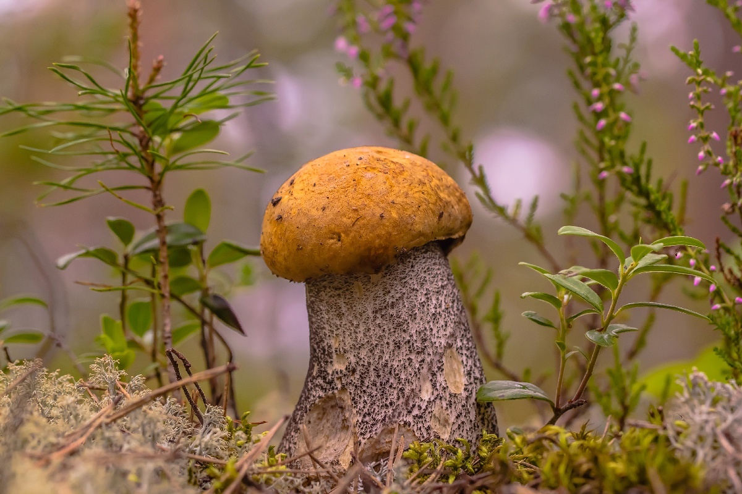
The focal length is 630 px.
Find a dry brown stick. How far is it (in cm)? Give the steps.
Pixel: (170, 389)
Edge pixels: (106, 418), (232, 364)
Span in pixels = sqrt((232 - 106)^2 + (418 - 364)^2) = 137 px
Physical span ≈ 3.2 cm
Distance from the camera = focal length * physical span / span in pixels = 630 * 3.2 / 137 = 14.7 cm
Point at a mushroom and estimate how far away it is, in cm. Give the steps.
Pixel: (376, 304)
Edge pixels: (356, 149), (387, 453)
Span in pixels = sqrt((387 - 356)^2 + (453 - 149)^2) = 306 px
Physical span ≈ 9.3 cm
Distance from the camera = focal length * physical span / span in pixels = 630 * 9.3 / 306 = 19.1 cm
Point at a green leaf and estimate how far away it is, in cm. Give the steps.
Pixel: (661, 307)
Edge pixels: (616, 310), (710, 319)
Span in pixels = sqrt((710 - 616)^2 + (319 - 310)^2) = 94 px
Physical span ≈ 2.4 cm
Distance from the camera = focal length * physical span / span in pixels = 630 * 2.4 / 94 = 16.1 cm
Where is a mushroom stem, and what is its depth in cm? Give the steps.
Pixel: (389, 361)
Edge pixels: (333, 466), (444, 255)
Span in pixels = sqrt((444 - 333)^2 + (466 - 255)^2) = 238 px
Physical span ≈ 7.3 cm
Distance from the camera = focal length * physical span / span in pixels = 630 * 7.3 / 238 = 19.3 cm
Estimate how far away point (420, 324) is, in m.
0.192
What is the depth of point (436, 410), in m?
0.188
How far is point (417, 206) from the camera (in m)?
0.181
